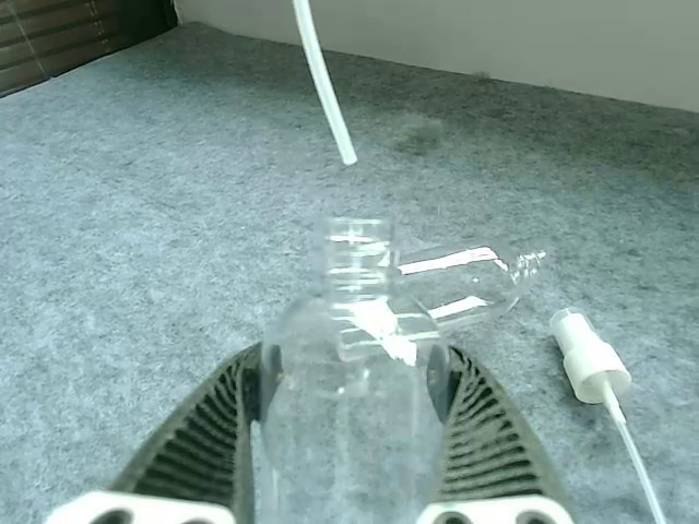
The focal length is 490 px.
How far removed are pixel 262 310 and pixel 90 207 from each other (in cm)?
18.8

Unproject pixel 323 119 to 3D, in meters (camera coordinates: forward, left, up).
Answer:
(0.438, 0.034, 0.127)

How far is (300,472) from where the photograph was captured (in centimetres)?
10.3

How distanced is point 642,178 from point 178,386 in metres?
0.312

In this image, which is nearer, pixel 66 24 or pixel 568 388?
pixel 568 388

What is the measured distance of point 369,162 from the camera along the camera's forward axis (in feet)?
1.243

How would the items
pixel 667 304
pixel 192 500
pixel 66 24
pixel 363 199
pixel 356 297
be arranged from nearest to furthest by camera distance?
1. pixel 192 500
2. pixel 356 297
3. pixel 667 304
4. pixel 363 199
5. pixel 66 24

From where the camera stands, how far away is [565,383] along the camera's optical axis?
8.79 inches

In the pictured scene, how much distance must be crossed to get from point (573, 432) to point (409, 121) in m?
0.291

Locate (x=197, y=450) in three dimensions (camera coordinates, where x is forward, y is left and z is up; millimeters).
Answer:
(85, 28, -32)

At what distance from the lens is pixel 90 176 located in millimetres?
403

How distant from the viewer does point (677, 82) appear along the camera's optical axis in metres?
0.380

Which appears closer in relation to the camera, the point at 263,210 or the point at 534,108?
the point at 263,210

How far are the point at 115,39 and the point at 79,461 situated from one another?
598mm

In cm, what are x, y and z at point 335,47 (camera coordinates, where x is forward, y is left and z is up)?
(56.0, 3.0, 24.4)

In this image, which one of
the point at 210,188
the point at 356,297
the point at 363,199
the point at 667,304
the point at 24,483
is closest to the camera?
the point at 356,297

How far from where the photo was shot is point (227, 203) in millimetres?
355

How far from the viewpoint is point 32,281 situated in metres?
0.312

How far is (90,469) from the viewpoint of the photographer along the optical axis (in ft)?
0.705

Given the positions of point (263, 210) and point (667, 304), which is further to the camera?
point (263, 210)

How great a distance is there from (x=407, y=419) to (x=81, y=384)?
0.691 feet

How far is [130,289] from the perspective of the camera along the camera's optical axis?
0.974 feet

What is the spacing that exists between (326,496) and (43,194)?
38.9 centimetres
